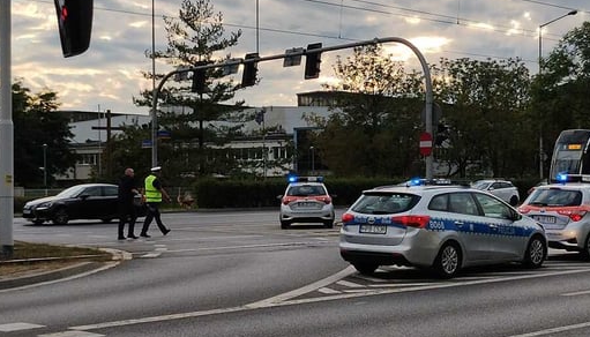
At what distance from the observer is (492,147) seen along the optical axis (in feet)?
226

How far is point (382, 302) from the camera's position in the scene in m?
12.6

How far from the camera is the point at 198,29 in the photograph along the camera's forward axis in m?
60.1

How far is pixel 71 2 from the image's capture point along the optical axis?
3233mm

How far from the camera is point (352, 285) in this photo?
14.7 m

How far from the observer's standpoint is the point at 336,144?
6455 cm

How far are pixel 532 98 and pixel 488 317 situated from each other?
52920 mm

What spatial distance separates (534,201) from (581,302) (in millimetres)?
7527

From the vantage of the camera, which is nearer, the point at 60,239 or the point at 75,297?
the point at 75,297

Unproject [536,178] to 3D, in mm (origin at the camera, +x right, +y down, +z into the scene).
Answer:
(16808, 691, 66666)

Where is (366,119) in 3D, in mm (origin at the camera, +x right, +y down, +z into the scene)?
(4807, -3293, 64777)

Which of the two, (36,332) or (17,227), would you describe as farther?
(17,227)

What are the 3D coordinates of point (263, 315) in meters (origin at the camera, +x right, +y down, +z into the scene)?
(-0.36, 1.73, 11.46)

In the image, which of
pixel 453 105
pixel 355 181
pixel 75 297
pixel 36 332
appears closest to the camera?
pixel 36 332

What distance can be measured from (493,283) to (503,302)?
2.45m

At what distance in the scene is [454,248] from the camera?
51.4ft

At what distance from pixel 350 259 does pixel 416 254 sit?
128 centimetres

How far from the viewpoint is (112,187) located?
3581 centimetres

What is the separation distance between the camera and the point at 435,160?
71455 millimetres

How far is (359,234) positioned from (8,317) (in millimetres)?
6186

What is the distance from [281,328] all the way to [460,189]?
6578 millimetres

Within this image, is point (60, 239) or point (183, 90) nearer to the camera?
point (60, 239)

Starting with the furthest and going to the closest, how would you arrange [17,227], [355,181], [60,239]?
[355,181] > [17,227] > [60,239]
